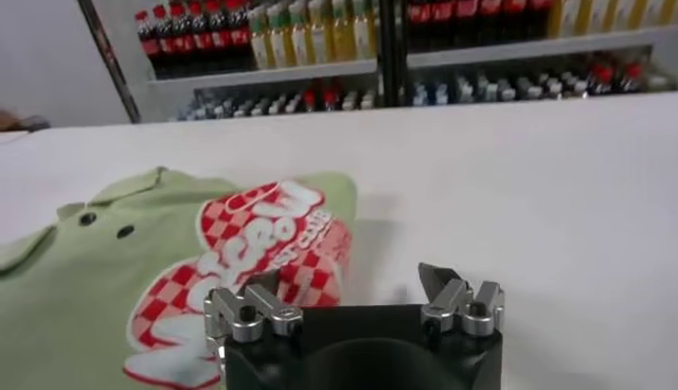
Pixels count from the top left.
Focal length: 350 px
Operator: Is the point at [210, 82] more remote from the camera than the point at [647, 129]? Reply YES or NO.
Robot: YES
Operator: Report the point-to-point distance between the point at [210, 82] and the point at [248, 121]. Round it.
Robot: around 33 in
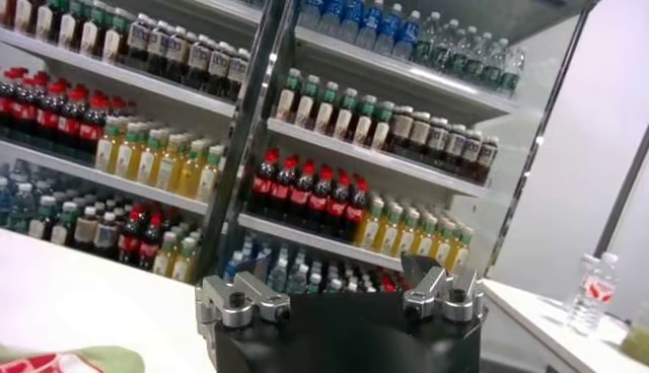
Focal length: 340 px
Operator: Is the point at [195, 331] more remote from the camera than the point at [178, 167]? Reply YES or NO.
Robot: NO
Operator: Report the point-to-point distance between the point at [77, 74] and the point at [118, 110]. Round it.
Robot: around 14 in
